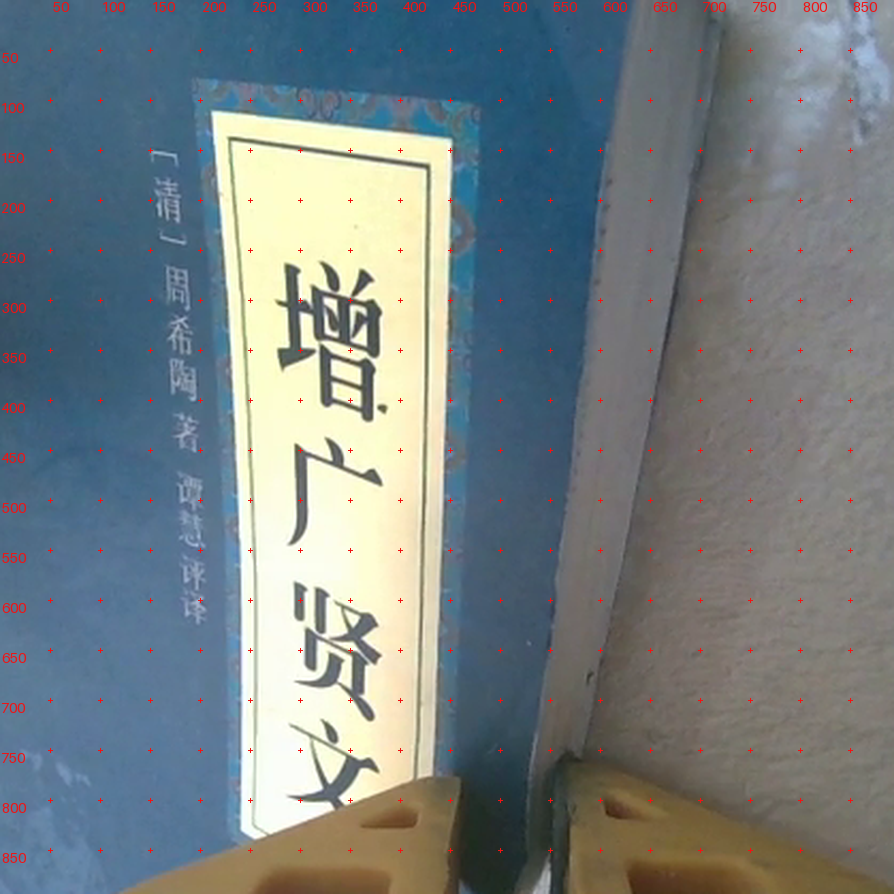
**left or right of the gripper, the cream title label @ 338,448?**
left

